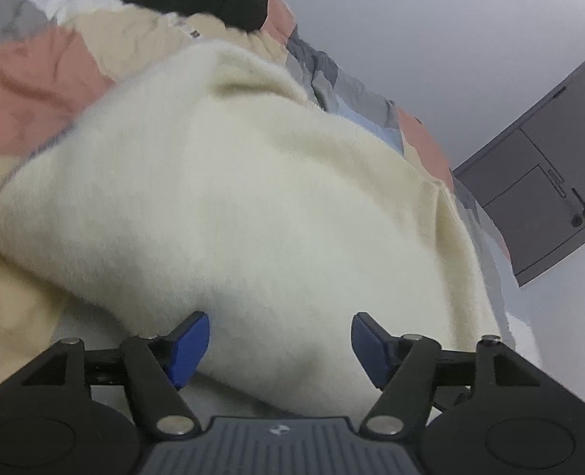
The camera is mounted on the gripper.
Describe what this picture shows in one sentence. A large piece of white or cream cloth lies loosely spread over a multicoloured patterned fabric, with the black fingers of a gripper at the bottom edge.
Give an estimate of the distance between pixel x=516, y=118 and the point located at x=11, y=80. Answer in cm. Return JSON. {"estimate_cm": 228.7}
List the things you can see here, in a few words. White cloth, multicoloured fabric, black gripper fingers
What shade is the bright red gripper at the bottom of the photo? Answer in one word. Black
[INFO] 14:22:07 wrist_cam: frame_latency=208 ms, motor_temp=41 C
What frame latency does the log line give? The log line gives a frame latency of 208 ms.
